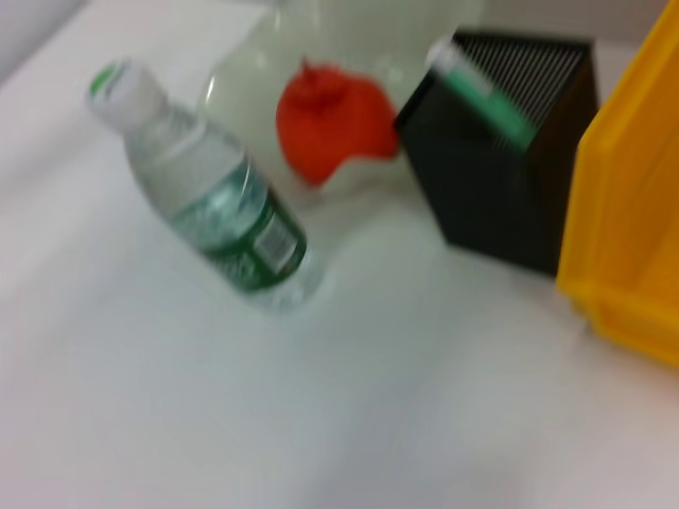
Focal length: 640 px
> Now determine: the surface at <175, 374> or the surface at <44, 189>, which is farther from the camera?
The surface at <44, 189>
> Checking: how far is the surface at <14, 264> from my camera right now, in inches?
~21.4 inches
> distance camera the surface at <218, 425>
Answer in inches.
~15.1 inches
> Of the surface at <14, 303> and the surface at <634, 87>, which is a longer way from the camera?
The surface at <14, 303>
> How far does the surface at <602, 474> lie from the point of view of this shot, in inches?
~11.7 inches
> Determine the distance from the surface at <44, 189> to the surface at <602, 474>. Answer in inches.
~20.4 inches
